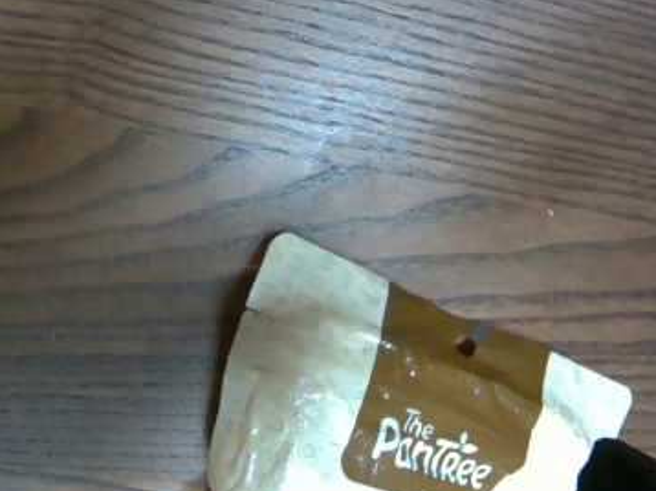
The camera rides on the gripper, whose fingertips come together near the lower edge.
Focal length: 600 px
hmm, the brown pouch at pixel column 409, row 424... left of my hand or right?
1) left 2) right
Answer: 2
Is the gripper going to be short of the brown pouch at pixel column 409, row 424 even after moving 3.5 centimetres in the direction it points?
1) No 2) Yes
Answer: 2
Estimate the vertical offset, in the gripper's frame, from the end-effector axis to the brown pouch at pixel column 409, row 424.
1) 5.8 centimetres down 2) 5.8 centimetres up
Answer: 1
